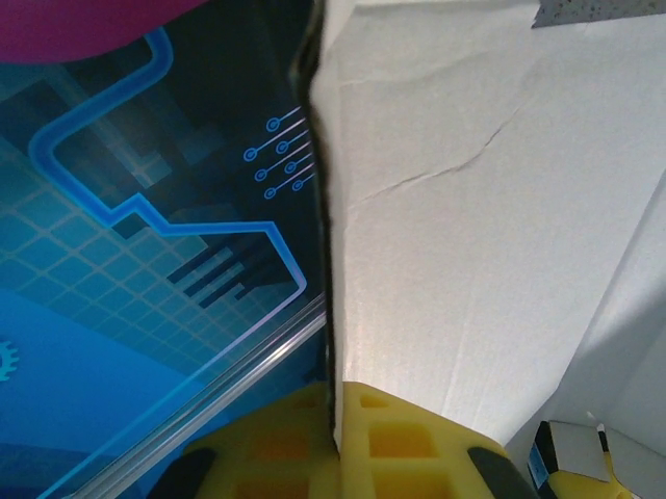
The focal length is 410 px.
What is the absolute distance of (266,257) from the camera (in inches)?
24.38

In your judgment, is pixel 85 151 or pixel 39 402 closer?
pixel 85 151

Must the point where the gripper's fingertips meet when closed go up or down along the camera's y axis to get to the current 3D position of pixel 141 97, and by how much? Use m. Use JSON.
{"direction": "up", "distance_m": 0.172}

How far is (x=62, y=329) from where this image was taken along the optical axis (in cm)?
46.6

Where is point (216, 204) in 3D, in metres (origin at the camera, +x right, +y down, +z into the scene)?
(-0.141, -0.059, 0.489)

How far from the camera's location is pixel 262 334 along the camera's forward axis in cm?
76.3

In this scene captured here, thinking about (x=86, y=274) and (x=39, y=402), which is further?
(x=39, y=402)

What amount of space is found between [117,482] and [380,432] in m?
0.833

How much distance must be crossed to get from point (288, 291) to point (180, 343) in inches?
7.82

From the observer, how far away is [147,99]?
0.358m

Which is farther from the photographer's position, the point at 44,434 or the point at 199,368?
the point at 199,368

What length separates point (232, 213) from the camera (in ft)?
1.690

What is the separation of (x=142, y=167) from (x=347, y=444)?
1.318 ft

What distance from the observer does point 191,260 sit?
52.5 centimetres

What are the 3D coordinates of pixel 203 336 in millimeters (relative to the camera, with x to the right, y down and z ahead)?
(-210, 132, 651)

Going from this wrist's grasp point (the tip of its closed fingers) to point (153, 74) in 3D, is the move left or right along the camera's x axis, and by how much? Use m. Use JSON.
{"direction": "left", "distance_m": 0.157}

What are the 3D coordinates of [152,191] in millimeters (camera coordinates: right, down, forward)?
(-190, -65, 423)

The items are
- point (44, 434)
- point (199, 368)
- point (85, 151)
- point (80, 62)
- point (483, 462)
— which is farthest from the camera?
point (199, 368)

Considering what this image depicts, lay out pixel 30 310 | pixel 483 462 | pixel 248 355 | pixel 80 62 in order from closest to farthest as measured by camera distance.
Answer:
pixel 483 462
pixel 80 62
pixel 30 310
pixel 248 355

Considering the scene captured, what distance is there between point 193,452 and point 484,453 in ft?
0.147

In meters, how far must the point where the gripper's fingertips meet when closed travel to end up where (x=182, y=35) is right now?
0.355

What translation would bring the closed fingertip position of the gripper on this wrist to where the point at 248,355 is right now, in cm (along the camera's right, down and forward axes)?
(-16.5, 15.8, 68.0)

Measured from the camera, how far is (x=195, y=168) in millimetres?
438

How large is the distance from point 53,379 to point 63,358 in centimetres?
3.9

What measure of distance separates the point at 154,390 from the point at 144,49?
1.738 feet

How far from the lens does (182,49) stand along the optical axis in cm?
34.8

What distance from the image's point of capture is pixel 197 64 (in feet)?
1.198
